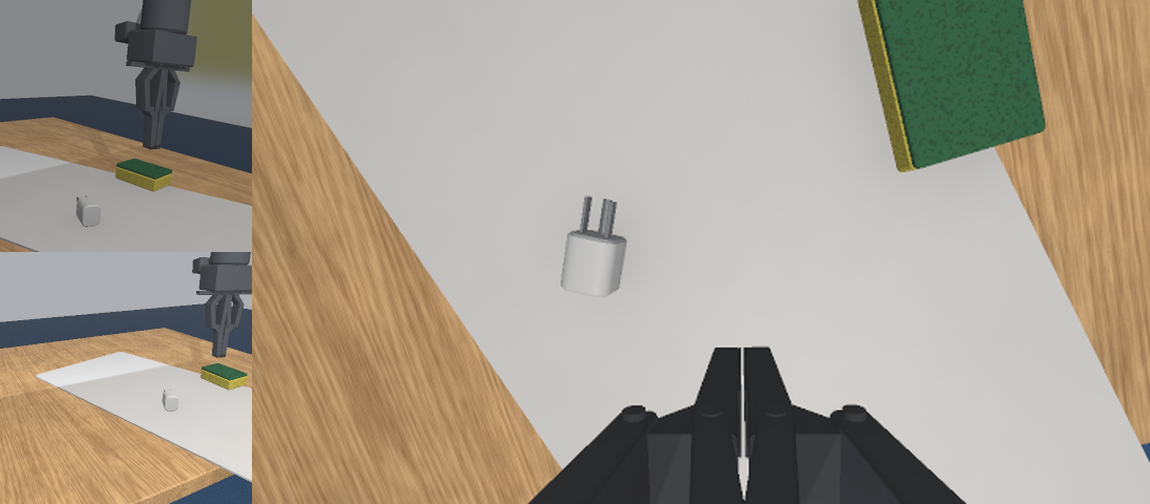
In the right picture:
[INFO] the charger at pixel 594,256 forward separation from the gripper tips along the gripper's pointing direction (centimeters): 7.5
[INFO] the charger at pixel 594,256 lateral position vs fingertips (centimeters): left: 7.1
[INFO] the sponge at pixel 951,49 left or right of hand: right
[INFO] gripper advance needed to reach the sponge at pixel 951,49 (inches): 2.8
